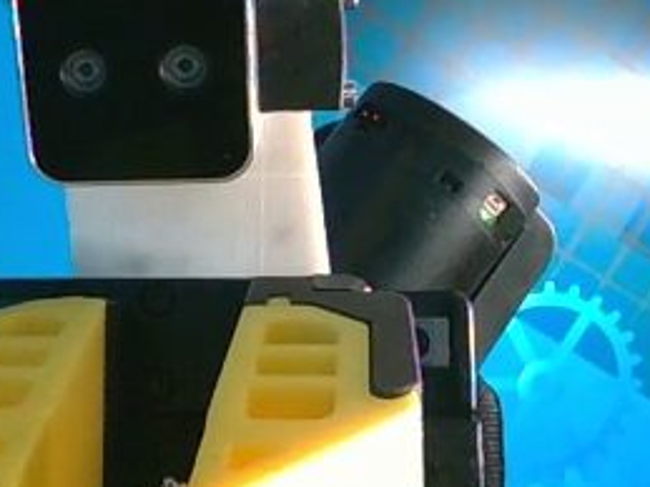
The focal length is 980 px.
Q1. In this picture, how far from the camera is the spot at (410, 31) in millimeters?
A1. Around 706mm.

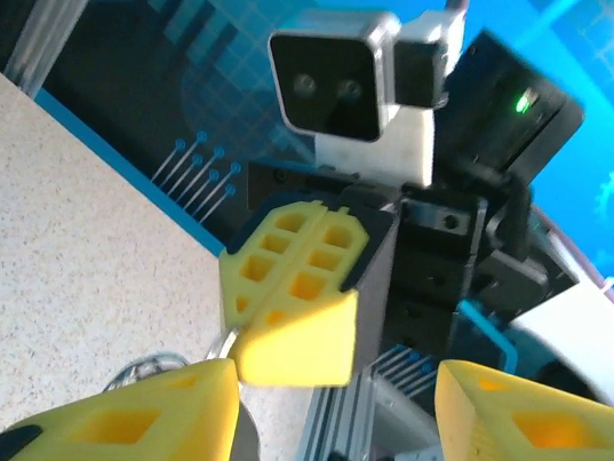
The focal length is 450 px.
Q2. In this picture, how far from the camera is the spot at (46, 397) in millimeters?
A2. Around 477mm.

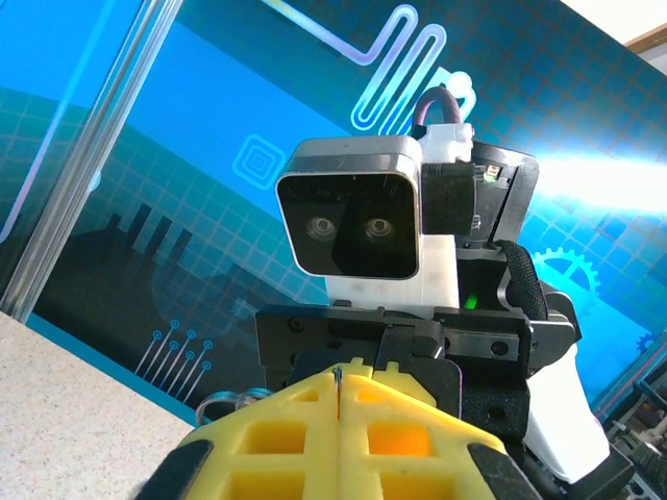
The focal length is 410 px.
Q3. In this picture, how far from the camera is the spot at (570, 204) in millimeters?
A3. Around 671mm.

